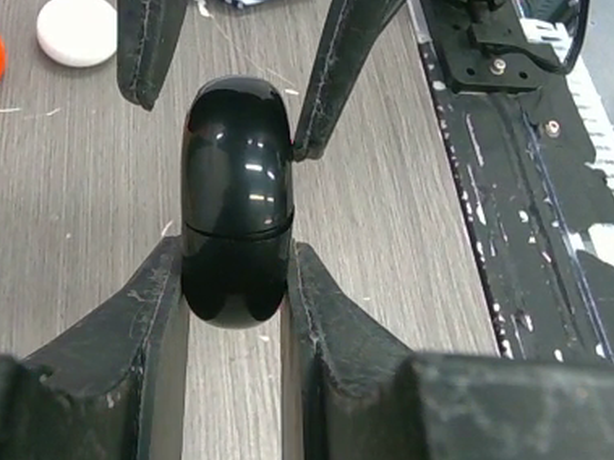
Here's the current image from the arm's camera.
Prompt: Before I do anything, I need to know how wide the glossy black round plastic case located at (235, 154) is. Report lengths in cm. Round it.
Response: 2 centimeters

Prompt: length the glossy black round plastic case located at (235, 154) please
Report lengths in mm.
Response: 48 millimeters

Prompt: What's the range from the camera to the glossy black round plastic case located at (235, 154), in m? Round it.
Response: 0.11 meters

